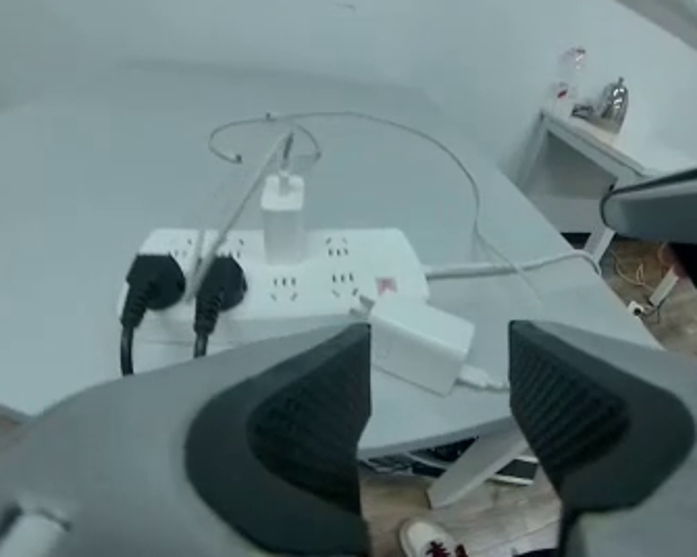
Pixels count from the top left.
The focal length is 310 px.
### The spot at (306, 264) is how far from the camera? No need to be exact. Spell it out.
ten inches

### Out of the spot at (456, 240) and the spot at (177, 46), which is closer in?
the spot at (456, 240)

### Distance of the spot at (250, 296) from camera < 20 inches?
yes

